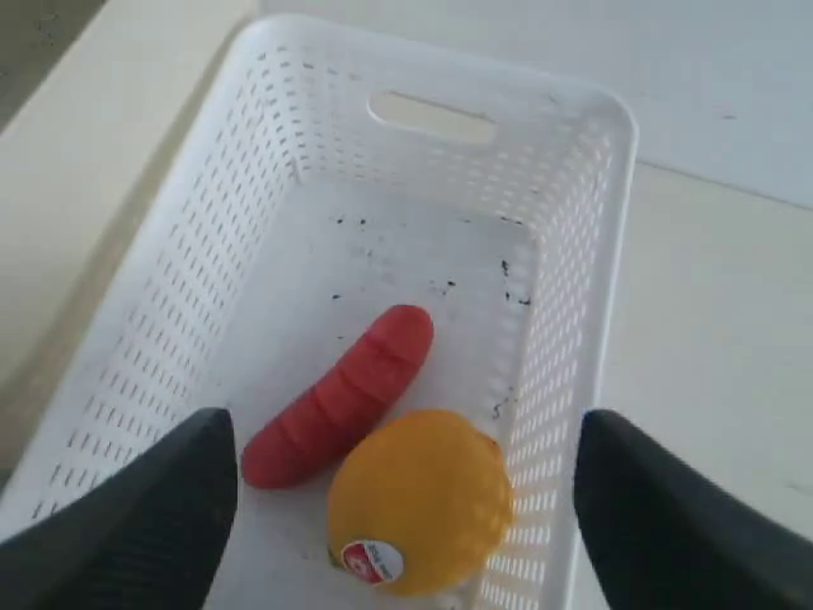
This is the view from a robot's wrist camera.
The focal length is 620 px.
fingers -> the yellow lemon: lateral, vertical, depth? 0.2 in right, 2.3 in down, 2.3 in forward.
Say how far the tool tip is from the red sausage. Around 4.6 in.
